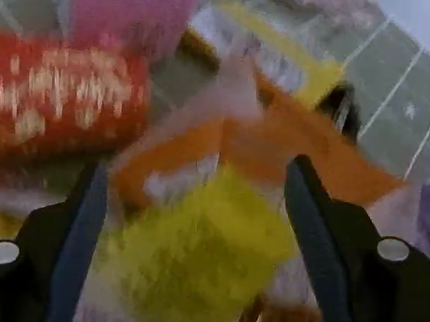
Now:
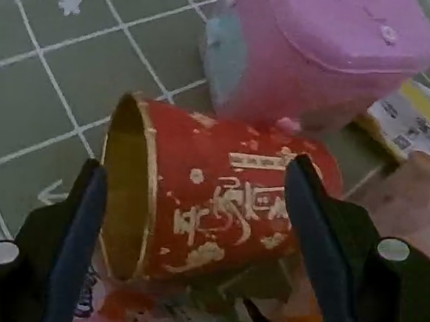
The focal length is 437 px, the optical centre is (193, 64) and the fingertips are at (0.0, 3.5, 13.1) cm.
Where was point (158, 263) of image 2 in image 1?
out of view
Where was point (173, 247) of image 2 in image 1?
[2, 120]
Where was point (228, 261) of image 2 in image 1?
[55, 136]
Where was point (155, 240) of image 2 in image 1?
out of view
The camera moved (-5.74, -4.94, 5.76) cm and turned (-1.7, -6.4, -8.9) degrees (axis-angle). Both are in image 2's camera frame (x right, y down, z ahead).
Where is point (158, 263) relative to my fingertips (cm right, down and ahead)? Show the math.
Same point in image 1: out of view, so can't triangulate
Estimated depth ≈ 12.3 cm
Right of the camera ≈ -1.1 cm
Down from the camera ≈ 6.1 cm
From the fingertips = (right, down, depth) - fingertips = (-1.1, 6.1, 12.3) - (0.0, 3.5, 13.1) = (-1.1, 2.6, -0.8) cm
Between the fingers? no
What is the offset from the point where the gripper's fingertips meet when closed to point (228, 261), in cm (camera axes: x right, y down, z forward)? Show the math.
Same point in image 1: (55, 136)
Lens distortion: too large to triangulate
Estimated depth ≈ 13.9 cm
Right of the camera ≈ 1.2 cm
Down from the camera ≈ 6.8 cm
From the fingertips = (right, down, depth) - fingertips = (1.2, 6.8, 13.9) - (0.0, 3.5, 13.1) = (1.2, 3.3, 0.8) cm
Between the fingers? no
